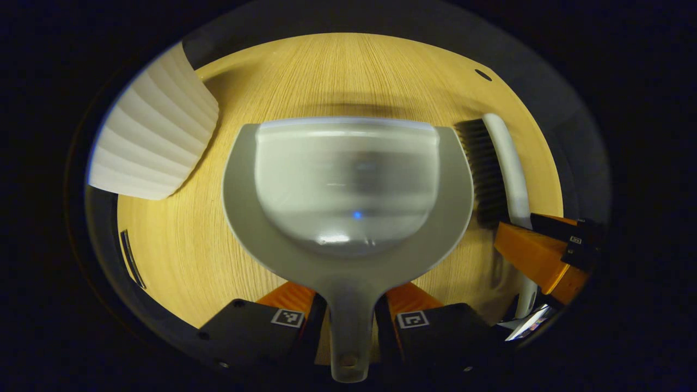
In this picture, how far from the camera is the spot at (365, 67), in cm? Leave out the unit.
24.6
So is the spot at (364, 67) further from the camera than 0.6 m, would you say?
No.
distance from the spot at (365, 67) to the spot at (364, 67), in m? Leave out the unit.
0.003
